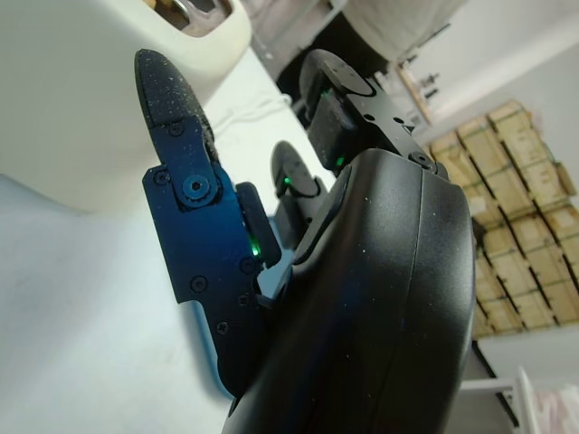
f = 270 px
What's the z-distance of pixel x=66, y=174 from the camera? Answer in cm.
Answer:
17.4
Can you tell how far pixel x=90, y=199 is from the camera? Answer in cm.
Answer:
19.8
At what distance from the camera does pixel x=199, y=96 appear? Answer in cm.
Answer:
13.6
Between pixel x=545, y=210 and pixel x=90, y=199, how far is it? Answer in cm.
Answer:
315.7
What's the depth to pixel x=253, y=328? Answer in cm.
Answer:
6.3
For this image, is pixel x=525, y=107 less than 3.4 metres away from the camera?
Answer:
yes
